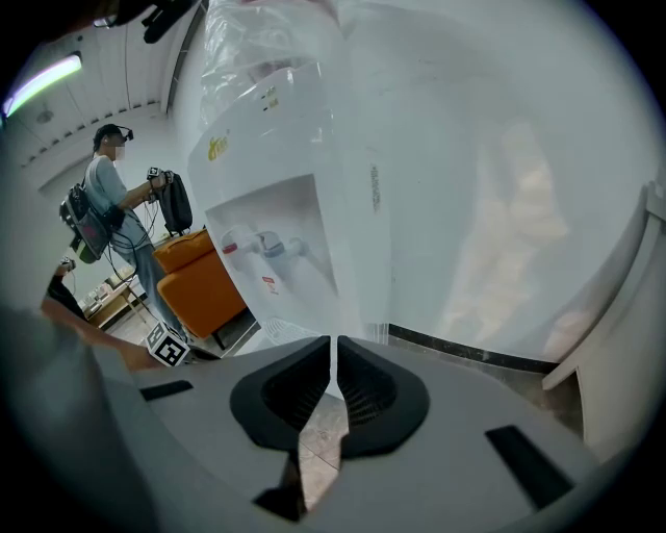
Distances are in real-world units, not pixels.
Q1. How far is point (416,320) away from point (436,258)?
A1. Approximately 27.2 cm

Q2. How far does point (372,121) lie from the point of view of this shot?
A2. Approximately 31.8 cm

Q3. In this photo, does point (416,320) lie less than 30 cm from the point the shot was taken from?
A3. No

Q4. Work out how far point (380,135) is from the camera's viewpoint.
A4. Approximately 33.0 cm

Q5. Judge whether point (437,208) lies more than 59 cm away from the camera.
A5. No

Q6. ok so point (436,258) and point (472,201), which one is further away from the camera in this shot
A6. Point (436,258)

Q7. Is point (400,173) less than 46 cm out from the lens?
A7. Yes

